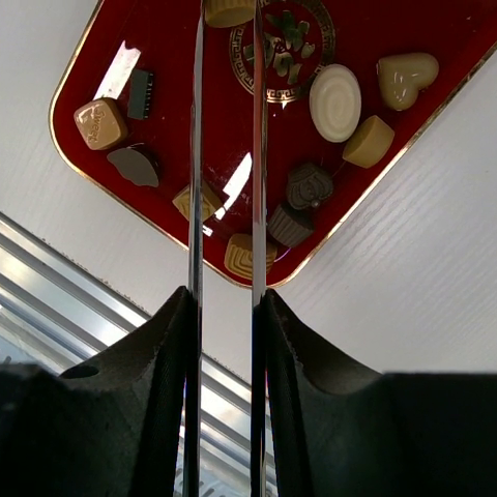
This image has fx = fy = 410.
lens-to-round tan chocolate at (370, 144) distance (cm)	20
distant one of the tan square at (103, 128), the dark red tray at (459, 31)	tan square
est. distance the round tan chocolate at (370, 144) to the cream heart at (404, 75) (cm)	4
